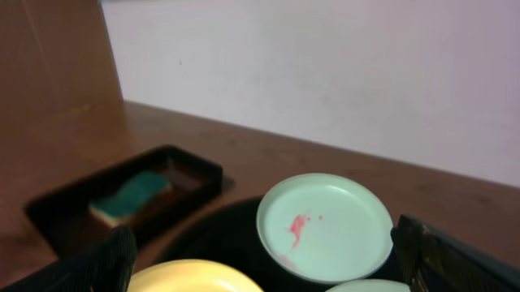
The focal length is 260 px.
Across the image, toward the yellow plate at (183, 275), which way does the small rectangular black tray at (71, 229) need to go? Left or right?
Right.
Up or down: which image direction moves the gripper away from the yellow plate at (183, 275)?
Up.
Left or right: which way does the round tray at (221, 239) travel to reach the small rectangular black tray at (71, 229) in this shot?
Left.
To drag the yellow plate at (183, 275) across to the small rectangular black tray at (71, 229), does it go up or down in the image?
Up.
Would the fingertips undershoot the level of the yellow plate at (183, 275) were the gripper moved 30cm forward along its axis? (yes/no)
No.
